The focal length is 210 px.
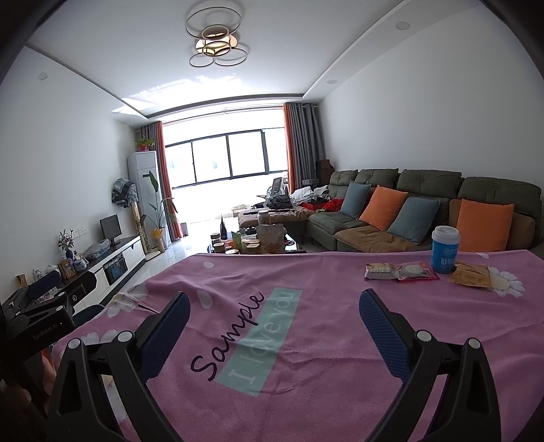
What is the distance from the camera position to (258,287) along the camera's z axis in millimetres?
350

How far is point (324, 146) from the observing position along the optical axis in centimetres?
365.6

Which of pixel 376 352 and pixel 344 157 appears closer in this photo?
pixel 376 352

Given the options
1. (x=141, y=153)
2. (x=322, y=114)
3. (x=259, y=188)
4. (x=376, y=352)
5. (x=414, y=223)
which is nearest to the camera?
(x=376, y=352)

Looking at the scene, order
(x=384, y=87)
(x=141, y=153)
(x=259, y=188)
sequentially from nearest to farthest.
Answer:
(x=384, y=87), (x=141, y=153), (x=259, y=188)

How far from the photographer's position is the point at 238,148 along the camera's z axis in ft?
14.324

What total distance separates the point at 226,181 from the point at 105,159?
2.799 metres

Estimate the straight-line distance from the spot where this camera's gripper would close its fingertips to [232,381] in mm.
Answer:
122

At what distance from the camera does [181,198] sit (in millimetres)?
4456

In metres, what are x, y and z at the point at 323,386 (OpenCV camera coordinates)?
(0.046, 0.139, 0.151)

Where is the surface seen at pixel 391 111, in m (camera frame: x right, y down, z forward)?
(1.288, -1.352, 1.719)

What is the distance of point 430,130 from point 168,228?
13.148 ft

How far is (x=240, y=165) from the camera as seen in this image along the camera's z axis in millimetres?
4456

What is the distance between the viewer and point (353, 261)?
0.385m

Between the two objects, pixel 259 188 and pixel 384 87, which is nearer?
pixel 384 87

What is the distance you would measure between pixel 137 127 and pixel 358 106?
12.836 ft

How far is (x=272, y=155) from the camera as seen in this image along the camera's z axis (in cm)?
451.5

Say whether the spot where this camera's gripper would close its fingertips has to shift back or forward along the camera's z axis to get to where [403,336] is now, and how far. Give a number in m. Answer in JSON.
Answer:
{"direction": "back", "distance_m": 0.067}

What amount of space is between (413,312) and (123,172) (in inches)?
150.47

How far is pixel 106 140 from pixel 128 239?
1581mm

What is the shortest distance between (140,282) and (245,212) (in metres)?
1.775

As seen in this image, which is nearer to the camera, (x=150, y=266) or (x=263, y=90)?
(x=150, y=266)

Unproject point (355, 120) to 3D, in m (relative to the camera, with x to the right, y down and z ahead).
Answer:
(1.154, -1.613, 2.442)

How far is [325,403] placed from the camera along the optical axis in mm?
132

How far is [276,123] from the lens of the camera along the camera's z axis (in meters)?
4.310

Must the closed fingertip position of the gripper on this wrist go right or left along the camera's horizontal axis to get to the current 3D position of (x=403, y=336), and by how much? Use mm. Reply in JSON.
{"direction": "right", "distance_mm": 49}

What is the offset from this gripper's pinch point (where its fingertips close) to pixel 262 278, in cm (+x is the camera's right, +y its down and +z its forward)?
(-2.1, 4.3, 24.7)
